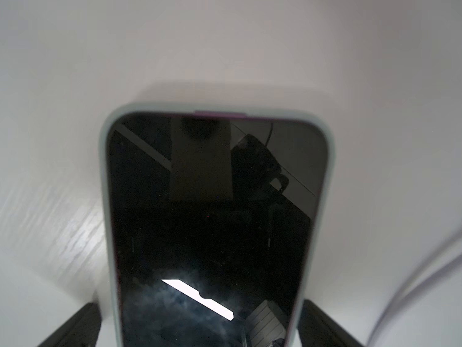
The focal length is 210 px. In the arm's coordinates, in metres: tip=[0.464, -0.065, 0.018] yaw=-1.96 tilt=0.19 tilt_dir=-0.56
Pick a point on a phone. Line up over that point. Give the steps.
Phone: at (208, 287)
Going straight down, the gripper lands at: (201, 306)
Offset right in the picture ≈ 0.003 m
Offset up in the picture ≈ 0.012 m
Picture right, in the arm's axes = (cos(yaw), sin(yaw)) = (cos(-1.96), sin(-1.96)) = (-0.379, -0.925)
Picture up, in the arm's axes = (-sin(yaw), cos(yaw)) = (0.925, -0.379)
Move = offset right · picture right + offset up · picture up = 0.003 · (-0.379, -0.925) + 0.012 · (0.925, -0.379) = (0.010, -0.007) m
Goal = tip + move = (0.464, -0.065) + (0.010, -0.007) = (0.474, -0.072) m
Length of the move = √(0.010² + (-0.007)²) = 0.012 m
Lined up before moving (within 0.02 m)? 0.012 < 0.02, so yes
